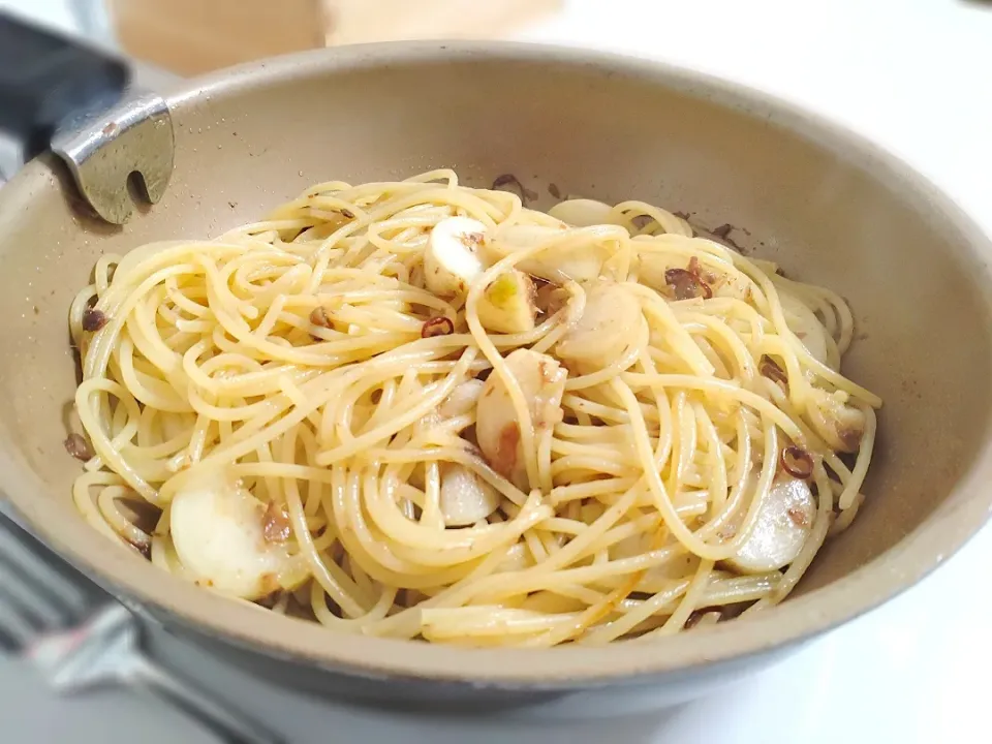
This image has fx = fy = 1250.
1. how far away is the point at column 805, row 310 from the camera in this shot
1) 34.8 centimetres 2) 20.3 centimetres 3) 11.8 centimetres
1
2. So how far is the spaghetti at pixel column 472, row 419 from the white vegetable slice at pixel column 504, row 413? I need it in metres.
0.014 metres.
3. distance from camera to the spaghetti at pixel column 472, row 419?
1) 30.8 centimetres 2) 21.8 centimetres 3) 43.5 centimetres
1
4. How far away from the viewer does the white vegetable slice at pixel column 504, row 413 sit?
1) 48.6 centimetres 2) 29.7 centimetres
2
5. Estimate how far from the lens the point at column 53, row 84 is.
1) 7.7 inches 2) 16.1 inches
2
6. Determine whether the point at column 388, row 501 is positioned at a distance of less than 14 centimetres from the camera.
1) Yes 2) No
2
